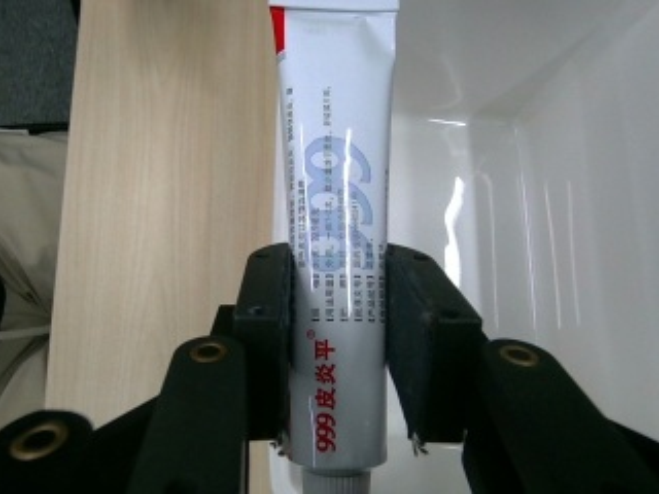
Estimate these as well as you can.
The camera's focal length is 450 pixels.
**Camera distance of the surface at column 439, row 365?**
0.073 m

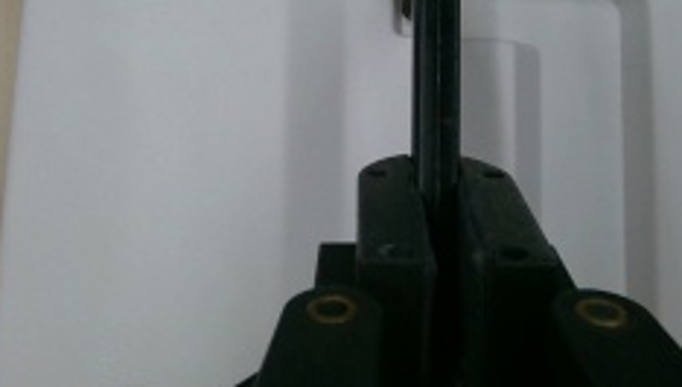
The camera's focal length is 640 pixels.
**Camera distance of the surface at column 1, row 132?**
0.339 m

